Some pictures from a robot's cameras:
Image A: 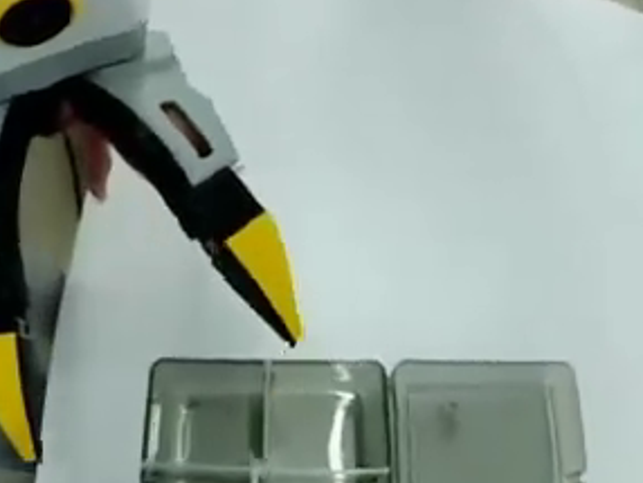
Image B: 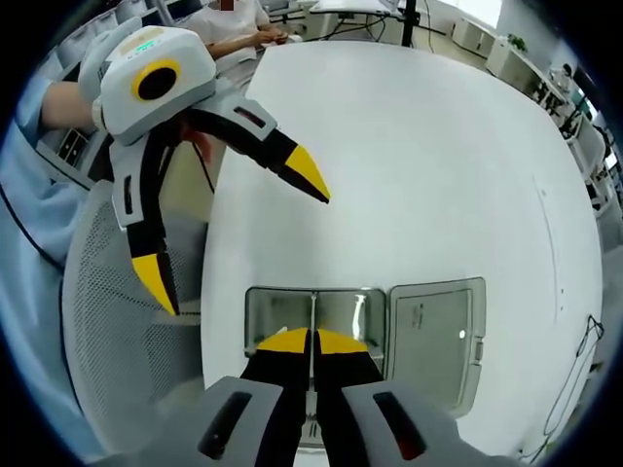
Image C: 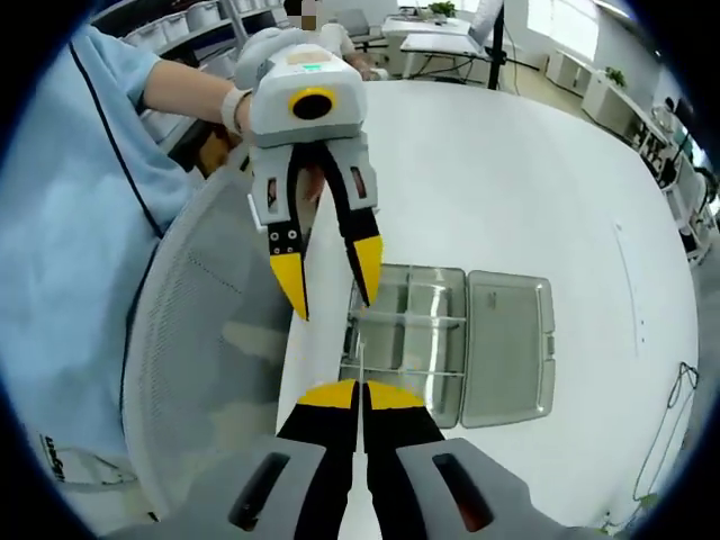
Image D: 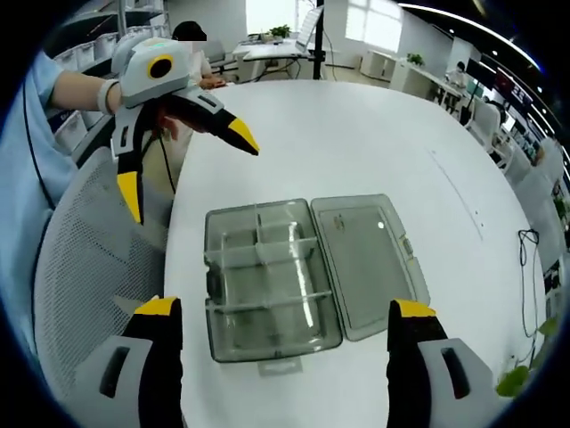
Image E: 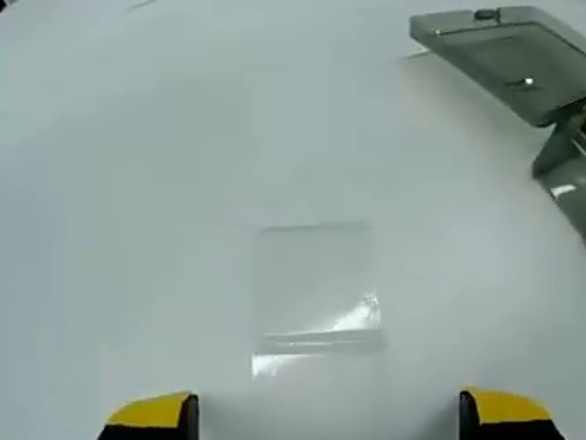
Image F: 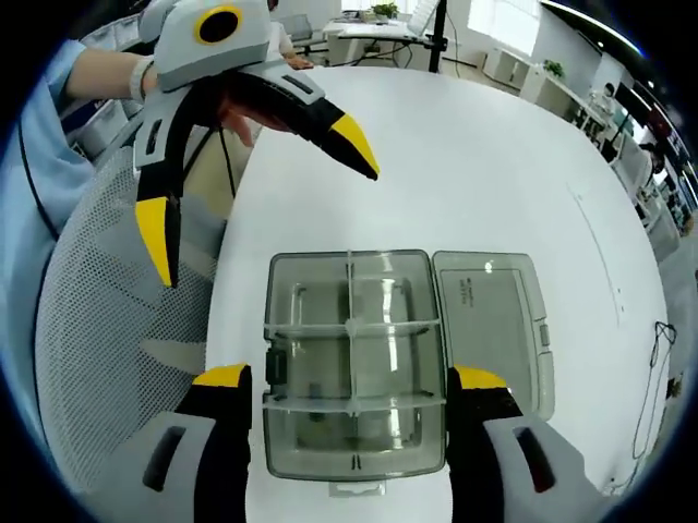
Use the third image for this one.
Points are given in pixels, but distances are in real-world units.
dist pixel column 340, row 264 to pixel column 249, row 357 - 0.184 metres.
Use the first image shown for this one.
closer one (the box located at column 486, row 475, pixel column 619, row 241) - The box located at column 486, row 475.
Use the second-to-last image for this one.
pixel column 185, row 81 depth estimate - 0.226 metres.
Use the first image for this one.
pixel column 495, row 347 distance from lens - 0.282 metres.
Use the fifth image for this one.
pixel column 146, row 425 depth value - 0.082 metres.
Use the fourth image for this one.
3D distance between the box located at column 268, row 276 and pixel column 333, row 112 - 0.428 metres.
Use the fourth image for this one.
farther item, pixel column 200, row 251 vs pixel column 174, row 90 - Pixel column 200, row 251.
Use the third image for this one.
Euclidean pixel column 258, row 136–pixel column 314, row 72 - 0.057 metres.
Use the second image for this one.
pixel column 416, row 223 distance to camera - 0.211 metres.
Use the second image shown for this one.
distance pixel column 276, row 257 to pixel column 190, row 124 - 0.156 metres.
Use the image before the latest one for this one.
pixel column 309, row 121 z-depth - 0.193 metres.
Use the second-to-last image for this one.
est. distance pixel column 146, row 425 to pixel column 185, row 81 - 0.213 metres.
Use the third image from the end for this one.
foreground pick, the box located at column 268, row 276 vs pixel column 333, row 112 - The box located at column 268, row 276.
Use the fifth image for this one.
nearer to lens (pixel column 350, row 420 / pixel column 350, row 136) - Pixel column 350, row 420.
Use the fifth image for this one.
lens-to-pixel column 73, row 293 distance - 0.151 metres.
